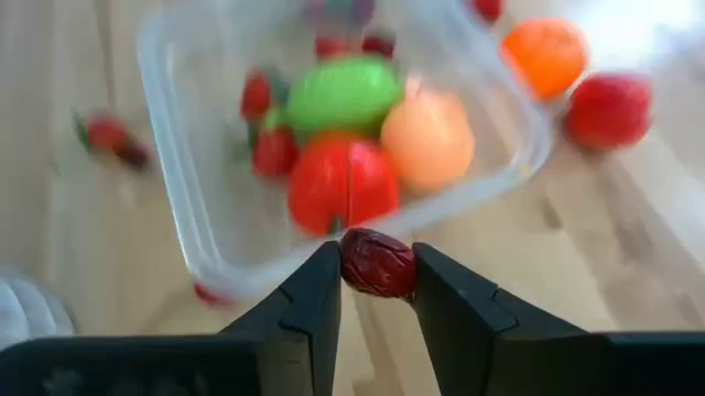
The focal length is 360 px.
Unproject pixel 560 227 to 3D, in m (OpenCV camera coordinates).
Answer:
(0.124, 0.018, 0.212)

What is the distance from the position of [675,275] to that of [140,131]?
34.7 cm

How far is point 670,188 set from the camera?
217 millimetres

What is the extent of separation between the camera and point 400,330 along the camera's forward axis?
0.644 feet

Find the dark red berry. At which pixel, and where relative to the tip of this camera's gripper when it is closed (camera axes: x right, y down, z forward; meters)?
(378, 264), offset (-0.003, 0.000, -0.011)

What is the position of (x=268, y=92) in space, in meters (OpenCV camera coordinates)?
(-0.051, -0.064, 0.220)

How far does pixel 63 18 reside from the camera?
299 mm

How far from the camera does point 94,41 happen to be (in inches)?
11.33

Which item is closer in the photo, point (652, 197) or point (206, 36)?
point (652, 197)

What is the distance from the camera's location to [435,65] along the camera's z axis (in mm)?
261

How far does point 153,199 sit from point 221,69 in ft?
0.357

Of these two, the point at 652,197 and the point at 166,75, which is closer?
the point at 652,197

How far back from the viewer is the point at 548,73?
8.37 inches

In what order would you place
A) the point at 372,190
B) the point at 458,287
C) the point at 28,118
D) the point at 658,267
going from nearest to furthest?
the point at 458,287 → the point at 372,190 → the point at 658,267 → the point at 28,118

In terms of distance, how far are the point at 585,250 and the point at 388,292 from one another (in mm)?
165

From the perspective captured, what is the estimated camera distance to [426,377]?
0.187 metres

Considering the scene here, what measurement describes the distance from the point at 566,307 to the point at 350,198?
0.134 meters

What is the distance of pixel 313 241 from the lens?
0.711ft

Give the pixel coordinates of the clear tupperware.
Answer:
[245,218]
